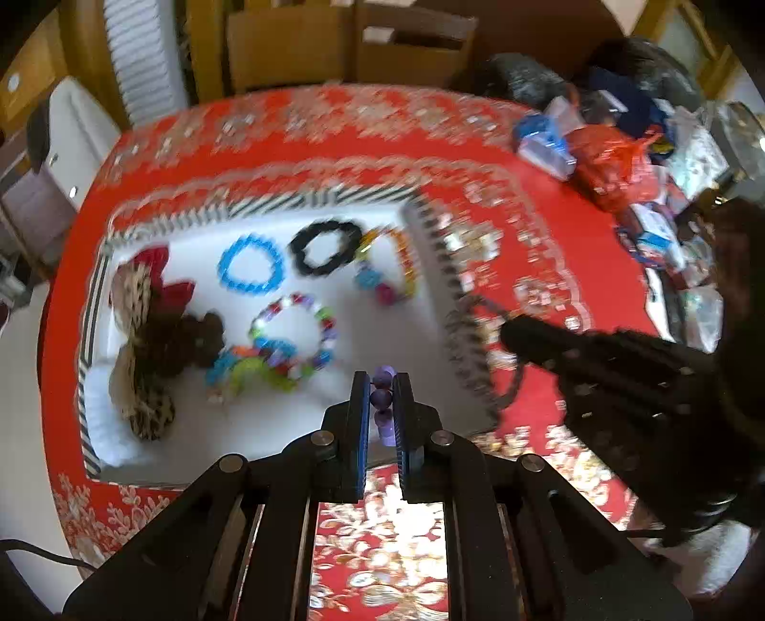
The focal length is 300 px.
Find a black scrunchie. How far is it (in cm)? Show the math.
Position in the image: (352, 240)
Edge pixels: (295, 262), (359, 227)
Apparent span = sqrt((359 - 295)^2 + (262 - 227)^2) = 73 px
Actual span ≈ 6.6 cm
Depth = focal length * actual span / apparent span = 300 * 6.6 / 73 = 27.1 cm
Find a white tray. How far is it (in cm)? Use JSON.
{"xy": [264, 419], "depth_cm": 19.5}
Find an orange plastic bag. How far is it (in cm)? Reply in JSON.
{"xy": [612, 162], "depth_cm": 32.7}
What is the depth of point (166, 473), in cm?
15.9
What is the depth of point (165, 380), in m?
0.188
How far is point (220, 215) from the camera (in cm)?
23.1
